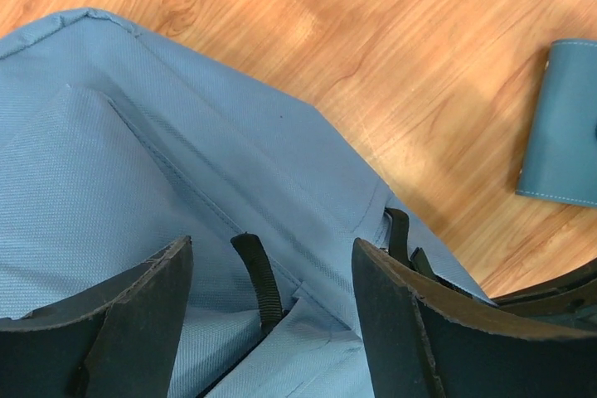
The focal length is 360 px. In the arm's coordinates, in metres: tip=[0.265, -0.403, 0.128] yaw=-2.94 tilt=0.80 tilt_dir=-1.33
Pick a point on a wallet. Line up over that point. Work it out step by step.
Wallet: at (572, 155)
Where the gripper would land: (274, 233)
Error right in the picture ≈ 0.197 m
Error up in the picture ≈ 0.043 m
Picture right, in the arm's axes = (cos(yaw), sin(yaw)) = (cos(-2.94), sin(-2.94)) = (-0.980, -0.200)
Picture up, in the arm's axes = (-sin(yaw), cos(yaw)) = (0.200, -0.980)
Move = error right × picture right + error up × picture up = 0.197 × (-0.980, -0.200) + 0.043 × (0.200, -0.980) = (-0.184, -0.082) m
New position = tip + move = (0.265, -0.403) + (-0.184, -0.082) = (0.081, -0.485) m
Distance to move = √((-0.184)² + (-0.082)²) = 0.201 m
Lined up already (within 0.02 m)? 0.201 ≥ 0.02, so no
